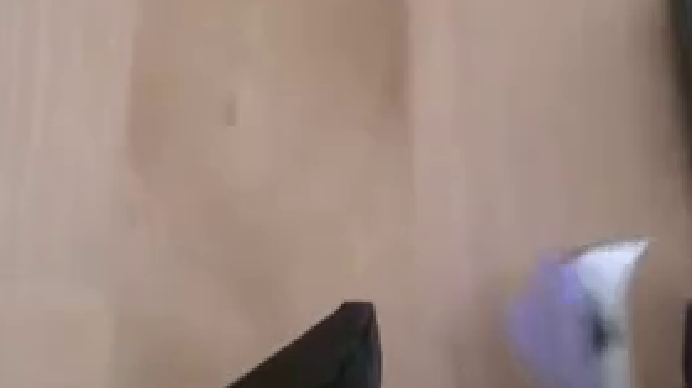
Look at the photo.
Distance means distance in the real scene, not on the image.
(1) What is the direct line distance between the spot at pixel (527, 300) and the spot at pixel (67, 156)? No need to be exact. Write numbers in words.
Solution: three inches
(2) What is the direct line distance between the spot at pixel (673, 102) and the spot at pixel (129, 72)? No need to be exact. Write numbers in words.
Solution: four inches
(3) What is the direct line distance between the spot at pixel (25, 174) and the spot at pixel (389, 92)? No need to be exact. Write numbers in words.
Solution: two inches
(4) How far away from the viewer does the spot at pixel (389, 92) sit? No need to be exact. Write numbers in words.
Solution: six inches
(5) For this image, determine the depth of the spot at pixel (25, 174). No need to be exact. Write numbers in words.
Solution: five inches
